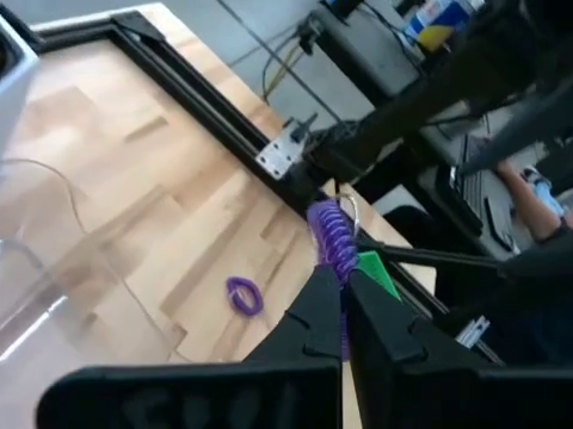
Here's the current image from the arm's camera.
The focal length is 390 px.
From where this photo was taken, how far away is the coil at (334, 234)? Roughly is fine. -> 0.12 m
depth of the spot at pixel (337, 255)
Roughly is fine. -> 0.11 m
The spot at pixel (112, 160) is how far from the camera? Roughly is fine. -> 0.49 m
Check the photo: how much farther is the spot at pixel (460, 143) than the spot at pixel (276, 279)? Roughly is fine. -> 0.36 m
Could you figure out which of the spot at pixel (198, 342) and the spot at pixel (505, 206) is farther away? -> the spot at pixel (505, 206)
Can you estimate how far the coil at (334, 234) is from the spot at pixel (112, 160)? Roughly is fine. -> 0.44 m
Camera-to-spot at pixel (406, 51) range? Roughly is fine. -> 1.01 m
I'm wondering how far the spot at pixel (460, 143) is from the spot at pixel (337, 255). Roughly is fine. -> 0.90 m
